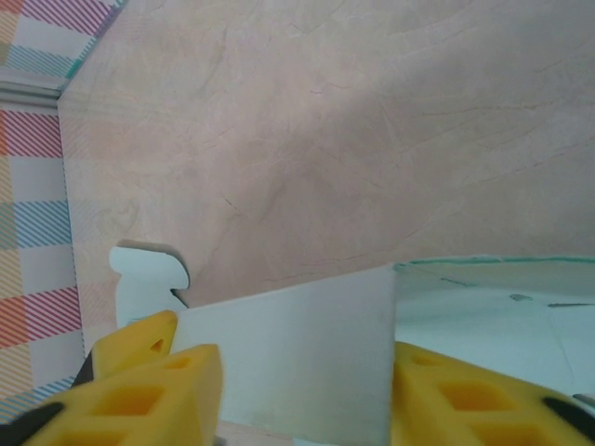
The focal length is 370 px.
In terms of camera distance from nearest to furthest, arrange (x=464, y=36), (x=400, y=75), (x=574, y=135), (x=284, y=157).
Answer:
(x=574, y=135) → (x=464, y=36) → (x=400, y=75) → (x=284, y=157)

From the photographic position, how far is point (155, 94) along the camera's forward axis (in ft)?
1.277

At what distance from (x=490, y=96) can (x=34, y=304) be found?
0.803m

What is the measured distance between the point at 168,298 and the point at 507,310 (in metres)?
0.333

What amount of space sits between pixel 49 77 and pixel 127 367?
2.331 feet

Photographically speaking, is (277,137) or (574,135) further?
(277,137)

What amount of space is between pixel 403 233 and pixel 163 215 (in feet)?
0.934

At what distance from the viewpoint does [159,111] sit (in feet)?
1.265

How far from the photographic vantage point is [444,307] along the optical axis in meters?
0.175

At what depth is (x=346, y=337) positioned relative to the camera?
0.279ft

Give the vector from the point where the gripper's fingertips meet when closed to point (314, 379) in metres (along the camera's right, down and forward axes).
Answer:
(0.004, 0.002, -0.006)

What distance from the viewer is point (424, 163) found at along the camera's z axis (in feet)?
0.606

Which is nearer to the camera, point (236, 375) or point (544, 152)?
point (236, 375)

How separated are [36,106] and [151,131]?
0.478 meters

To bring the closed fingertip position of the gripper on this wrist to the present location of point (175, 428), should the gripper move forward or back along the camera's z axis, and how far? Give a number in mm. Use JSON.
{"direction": "back", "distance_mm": 29}

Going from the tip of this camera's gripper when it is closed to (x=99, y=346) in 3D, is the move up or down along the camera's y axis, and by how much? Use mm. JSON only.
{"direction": "down", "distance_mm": 18}

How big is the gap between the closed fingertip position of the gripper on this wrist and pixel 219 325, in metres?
0.047

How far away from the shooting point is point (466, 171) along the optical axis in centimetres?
17.1

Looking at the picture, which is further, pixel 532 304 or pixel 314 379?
pixel 532 304

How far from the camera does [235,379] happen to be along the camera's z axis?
10.9cm

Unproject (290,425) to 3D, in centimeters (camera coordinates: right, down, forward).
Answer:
(-0.1, 4.8, 8.7)

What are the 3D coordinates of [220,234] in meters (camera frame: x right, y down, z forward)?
(-0.063, 0.009, 0.321)

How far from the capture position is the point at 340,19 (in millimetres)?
213

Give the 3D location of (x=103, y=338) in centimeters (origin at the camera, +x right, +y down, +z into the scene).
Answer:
(-8.6, 5.2, 16.4)

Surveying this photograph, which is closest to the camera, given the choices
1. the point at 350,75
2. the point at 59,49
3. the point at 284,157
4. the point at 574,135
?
the point at 574,135

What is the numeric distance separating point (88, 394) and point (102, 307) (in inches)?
22.95

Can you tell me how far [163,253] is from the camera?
1.303 feet
